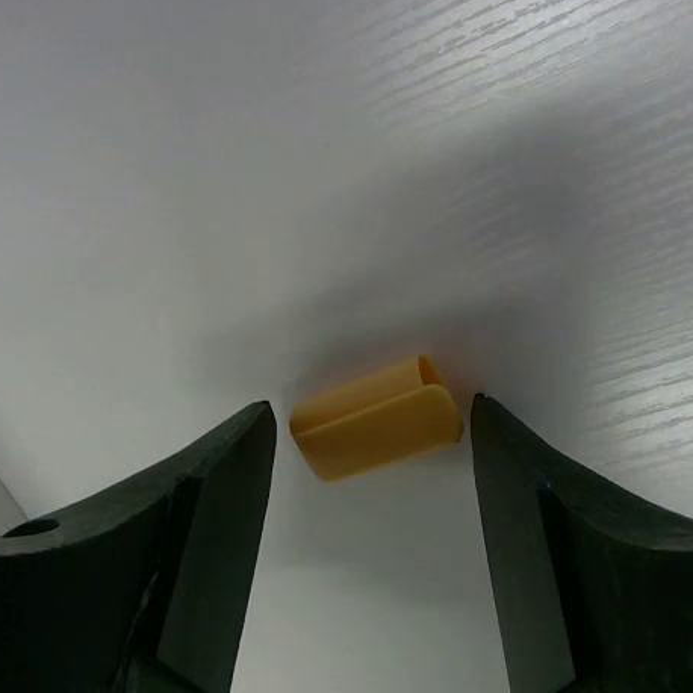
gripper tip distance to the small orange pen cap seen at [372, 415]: 0.8 centimetres
